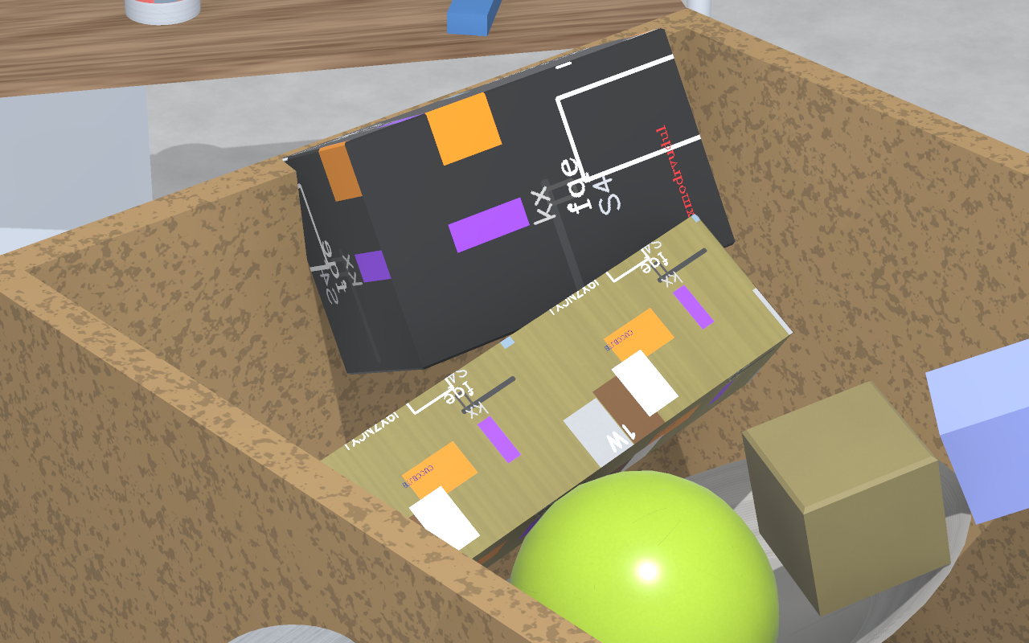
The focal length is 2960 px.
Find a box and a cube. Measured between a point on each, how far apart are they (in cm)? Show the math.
Box: pixel (500, 202), depth: about 91.8 cm
Cube: pixel (847, 497), depth: about 84.9 cm
Difference across the image: about 13.3 cm
Depth difference = 91.8 - 84.9 = 6.9 cm
Distance = sqrt(difference across the image^2 + depth difference^2) = sqrt(13.3^2 + 6.9^2) = 15.0 cm
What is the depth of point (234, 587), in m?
0.816
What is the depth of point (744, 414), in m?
1.081
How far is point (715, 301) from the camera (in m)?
0.922
